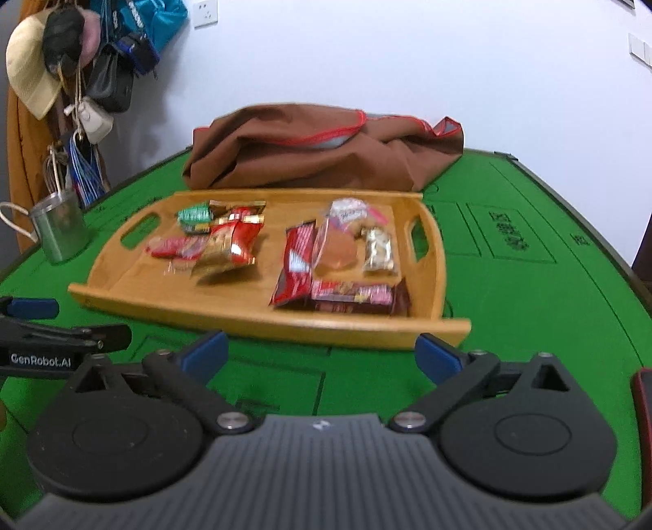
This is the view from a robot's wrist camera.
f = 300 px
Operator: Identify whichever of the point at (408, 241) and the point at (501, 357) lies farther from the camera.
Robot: The point at (408, 241).
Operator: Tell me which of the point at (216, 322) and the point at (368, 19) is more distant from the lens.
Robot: The point at (368, 19).
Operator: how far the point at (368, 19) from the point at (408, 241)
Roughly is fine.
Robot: 70 centimetres.
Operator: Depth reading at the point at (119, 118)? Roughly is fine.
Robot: 90 centimetres.
